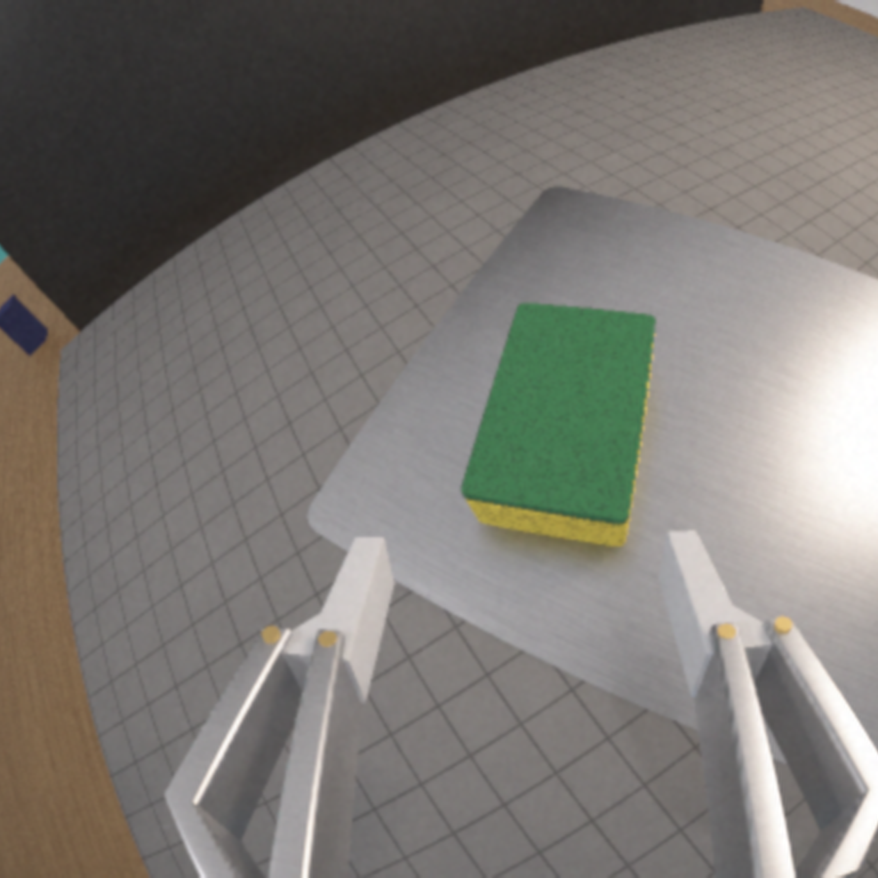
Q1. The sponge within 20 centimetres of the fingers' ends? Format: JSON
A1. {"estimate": true}

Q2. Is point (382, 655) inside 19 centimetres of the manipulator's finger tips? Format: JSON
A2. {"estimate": true}

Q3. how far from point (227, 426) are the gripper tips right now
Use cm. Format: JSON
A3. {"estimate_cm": 26.0}

